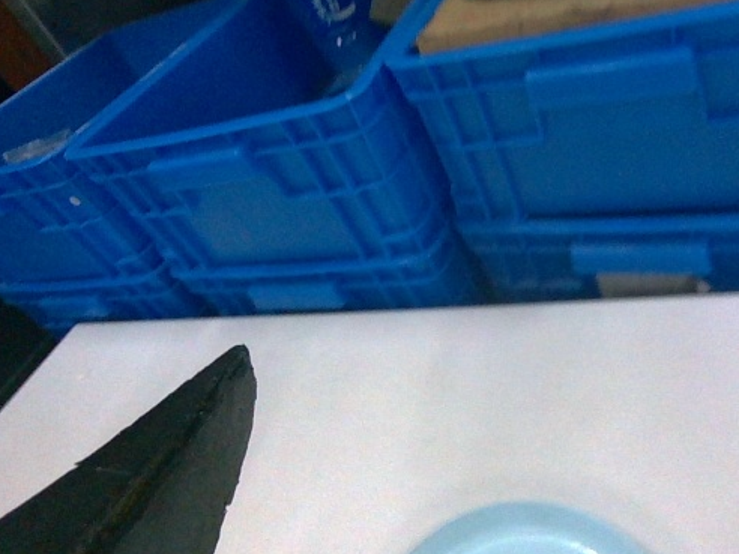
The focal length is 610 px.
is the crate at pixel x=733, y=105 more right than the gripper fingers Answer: yes
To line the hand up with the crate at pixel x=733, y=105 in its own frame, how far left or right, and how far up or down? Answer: 16.5 cm right, 4.8 cm down
